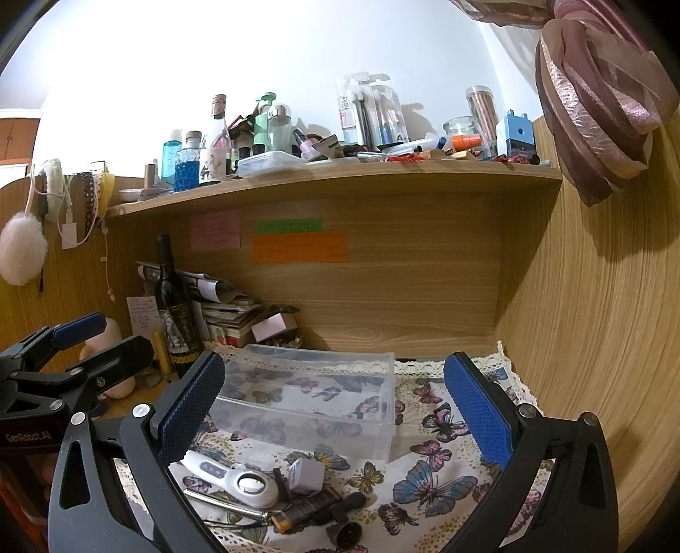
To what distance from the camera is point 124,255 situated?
1.422 ft

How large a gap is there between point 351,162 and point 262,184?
0.356 ft

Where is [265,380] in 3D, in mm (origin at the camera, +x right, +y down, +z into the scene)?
(-126, 182, 451)

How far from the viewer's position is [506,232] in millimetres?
407

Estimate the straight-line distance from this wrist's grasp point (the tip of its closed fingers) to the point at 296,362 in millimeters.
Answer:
355

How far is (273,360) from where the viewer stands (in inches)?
18.52

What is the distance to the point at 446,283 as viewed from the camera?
48.2 centimetres

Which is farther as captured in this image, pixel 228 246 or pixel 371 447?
pixel 228 246

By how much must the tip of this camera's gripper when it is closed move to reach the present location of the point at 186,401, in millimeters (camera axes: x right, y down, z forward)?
(-51, 4, -57)

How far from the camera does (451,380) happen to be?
0.097 metres

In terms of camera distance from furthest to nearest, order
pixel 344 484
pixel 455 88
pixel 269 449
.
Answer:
1. pixel 455 88
2. pixel 269 449
3. pixel 344 484

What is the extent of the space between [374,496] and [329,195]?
0.454 meters

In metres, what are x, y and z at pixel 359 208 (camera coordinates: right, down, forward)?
(0.050, -0.141, 0.483)

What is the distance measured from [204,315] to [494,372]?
55.5cm

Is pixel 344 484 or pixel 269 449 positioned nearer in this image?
pixel 344 484

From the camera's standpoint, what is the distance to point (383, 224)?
48.2 centimetres

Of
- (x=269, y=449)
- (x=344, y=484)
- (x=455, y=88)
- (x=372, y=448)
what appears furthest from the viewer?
(x=455, y=88)

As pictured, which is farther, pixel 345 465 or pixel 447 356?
pixel 447 356

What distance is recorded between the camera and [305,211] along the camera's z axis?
1.658ft

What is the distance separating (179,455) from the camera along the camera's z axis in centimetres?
6.1

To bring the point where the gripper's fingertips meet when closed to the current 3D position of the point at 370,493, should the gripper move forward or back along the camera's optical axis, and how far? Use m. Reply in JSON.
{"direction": "forward", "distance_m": 0.087}

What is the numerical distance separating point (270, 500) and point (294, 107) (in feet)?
2.163

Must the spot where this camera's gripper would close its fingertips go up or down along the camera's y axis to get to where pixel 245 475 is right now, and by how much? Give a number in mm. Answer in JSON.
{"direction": "down", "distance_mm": 169}

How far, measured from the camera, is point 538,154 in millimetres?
253

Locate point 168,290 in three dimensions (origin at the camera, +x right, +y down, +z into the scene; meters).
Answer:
(-0.297, 0.015, 0.405)

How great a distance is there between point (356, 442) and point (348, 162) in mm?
320

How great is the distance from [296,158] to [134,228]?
44.2 centimetres
